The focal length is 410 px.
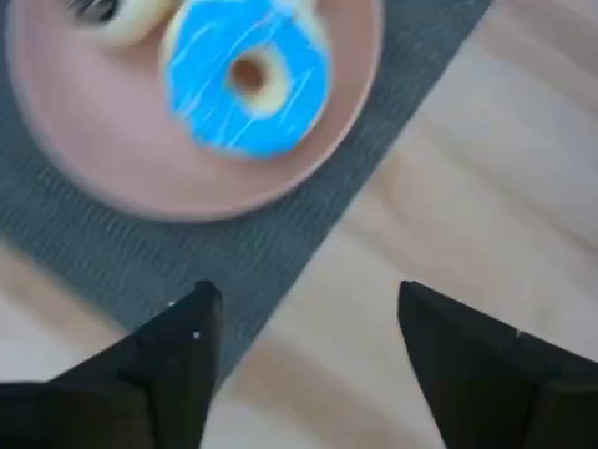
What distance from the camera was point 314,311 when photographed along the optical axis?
237 millimetres

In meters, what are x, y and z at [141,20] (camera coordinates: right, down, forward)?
(-0.083, -0.107, 0.207)

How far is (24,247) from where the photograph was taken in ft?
0.78

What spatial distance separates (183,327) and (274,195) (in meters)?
0.14

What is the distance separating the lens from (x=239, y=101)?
0.19m

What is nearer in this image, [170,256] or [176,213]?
[176,213]

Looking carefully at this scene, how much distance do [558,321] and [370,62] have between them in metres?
0.18

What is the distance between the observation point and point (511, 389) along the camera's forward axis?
0.07 meters

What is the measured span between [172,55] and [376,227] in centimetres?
14.0

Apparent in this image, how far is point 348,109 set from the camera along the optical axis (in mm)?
209

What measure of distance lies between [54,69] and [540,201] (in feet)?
0.94

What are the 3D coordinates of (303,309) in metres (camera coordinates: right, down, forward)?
(0.002, 0.050, 0.237)

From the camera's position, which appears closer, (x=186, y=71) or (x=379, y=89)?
(x=186, y=71)

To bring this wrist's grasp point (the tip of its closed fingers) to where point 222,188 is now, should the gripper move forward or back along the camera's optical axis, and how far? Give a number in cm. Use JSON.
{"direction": "forward", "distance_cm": 10.8}

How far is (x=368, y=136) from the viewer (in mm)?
235

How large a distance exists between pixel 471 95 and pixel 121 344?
229mm

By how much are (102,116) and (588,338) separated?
306mm

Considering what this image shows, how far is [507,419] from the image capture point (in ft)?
0.22

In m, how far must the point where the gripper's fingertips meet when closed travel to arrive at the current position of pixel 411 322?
0.03

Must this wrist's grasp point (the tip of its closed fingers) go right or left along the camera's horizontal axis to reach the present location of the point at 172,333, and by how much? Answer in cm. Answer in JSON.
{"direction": "left", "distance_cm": 2.7}

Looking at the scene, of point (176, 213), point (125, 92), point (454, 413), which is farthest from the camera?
point (125, 92)

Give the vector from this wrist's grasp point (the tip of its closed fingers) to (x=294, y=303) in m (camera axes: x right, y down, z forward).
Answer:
(-0.006, 0.027, 0.128)

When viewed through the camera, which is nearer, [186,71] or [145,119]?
[186,71]

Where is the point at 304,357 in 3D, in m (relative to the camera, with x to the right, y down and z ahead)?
(0.003, 0.078, 0.238)

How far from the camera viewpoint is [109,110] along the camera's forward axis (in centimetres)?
22.9

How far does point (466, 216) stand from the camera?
0.24 metres

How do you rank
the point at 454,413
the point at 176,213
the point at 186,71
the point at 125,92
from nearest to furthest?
the point at 454,413, the point at 186,71, the point at 176,213, the point at 125,92
